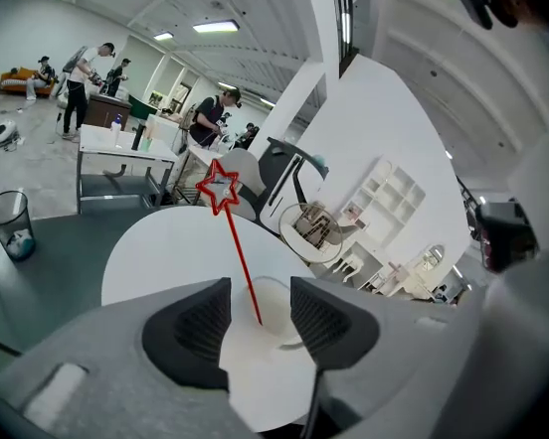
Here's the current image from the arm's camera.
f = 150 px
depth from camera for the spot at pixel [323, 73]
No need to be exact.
Maybe 160 centimetres.

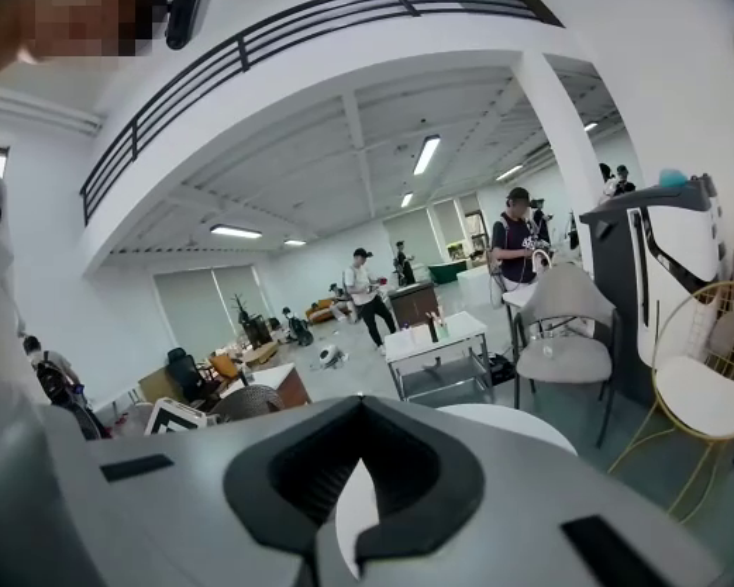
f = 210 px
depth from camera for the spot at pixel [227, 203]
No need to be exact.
Maybe 255 centimetres.

